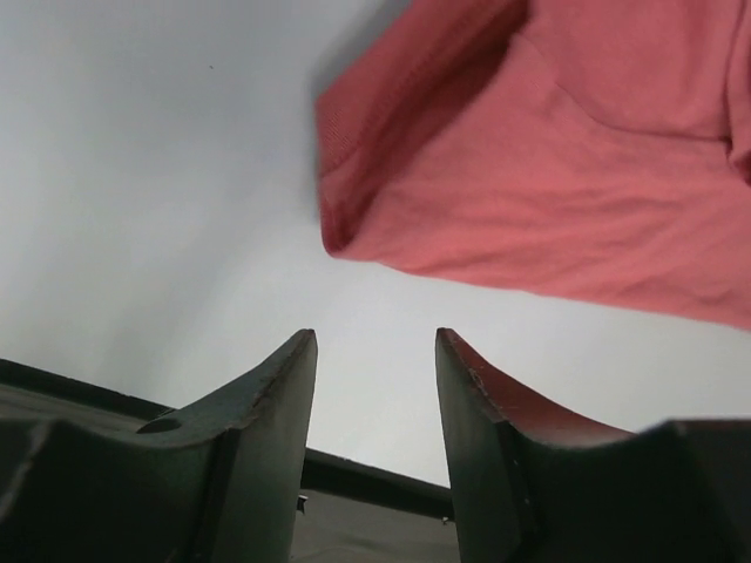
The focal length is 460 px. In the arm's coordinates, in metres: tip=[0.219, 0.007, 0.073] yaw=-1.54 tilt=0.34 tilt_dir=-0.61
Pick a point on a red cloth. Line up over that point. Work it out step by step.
Red cloth: pixel (552, 147)
Spot straight below the gripper: (349, 257)
Error right in the picture ~ 0.084 m
Error up in the picture ~ 0.039 m
Picture right, in the arm's axes = (cos(yaw), sin(yaw)) = (cos(-1.54), sin(-1.54)) = (0.031, -1.000)
Picture up, in the arm's axes = (-sin(yaw), cos(yaw)) = (1.000, 0.031)
Move = error right * picture right + error up * picture up = 0.084 * (0.031, -1.000) + 0.039 * (1.000, 0.031) = (0.042, -0.083) m
Goal = tip + move = (0.219, 0.007) + (0.042, -0.083) = (0.261, -0.076) m
Distance to move = sqrt(0.042**2 + (-0.083)**2) = 0.093 m
Lined up already (within 0.02 m)? 0.093 >= 0.02, so no
